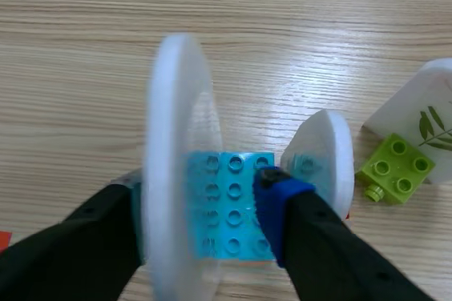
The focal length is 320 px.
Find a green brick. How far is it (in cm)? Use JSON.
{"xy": [395, 166], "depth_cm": 19.3}
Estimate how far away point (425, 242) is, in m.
0.205
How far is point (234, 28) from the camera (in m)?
0.241
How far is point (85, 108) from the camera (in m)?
0.231
